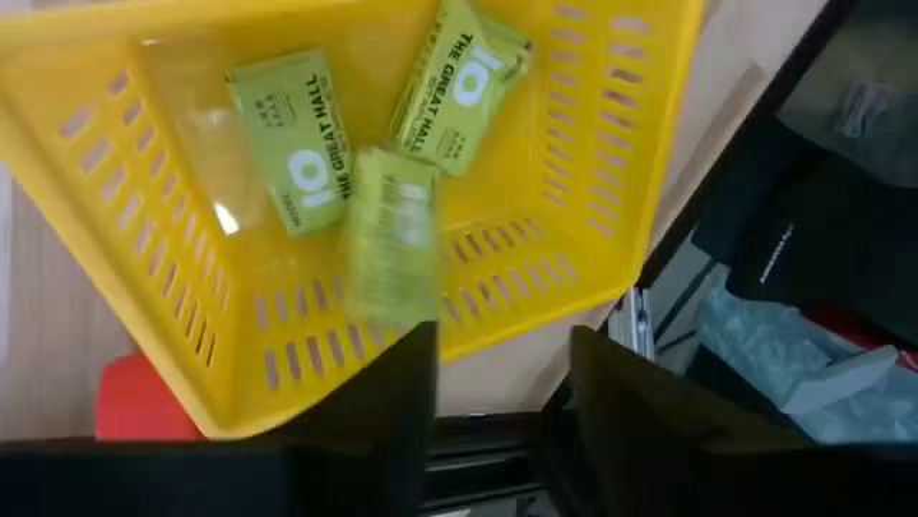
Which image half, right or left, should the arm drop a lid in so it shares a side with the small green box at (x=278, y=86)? left
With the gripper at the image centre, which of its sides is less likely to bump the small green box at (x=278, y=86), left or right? right
